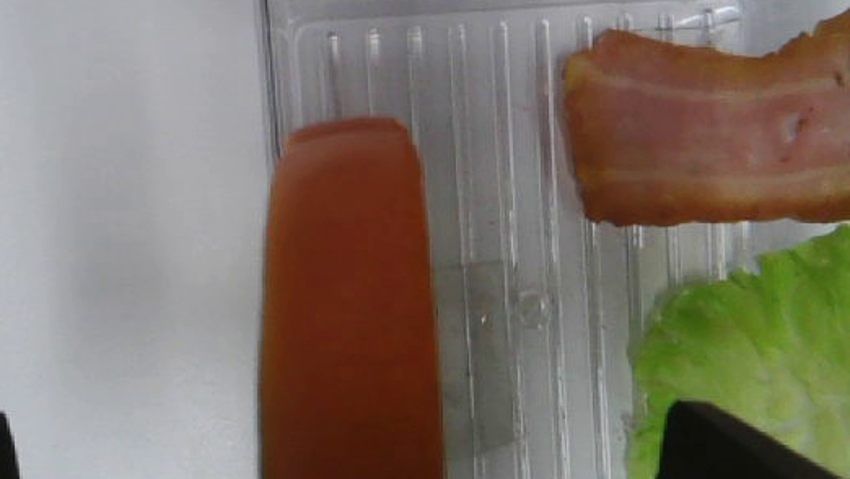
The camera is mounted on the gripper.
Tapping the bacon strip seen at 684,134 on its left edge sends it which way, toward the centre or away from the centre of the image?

Away from the centre.

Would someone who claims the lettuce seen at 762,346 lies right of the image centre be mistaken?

No.

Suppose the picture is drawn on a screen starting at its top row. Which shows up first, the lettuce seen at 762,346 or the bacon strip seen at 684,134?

The bacon strip.

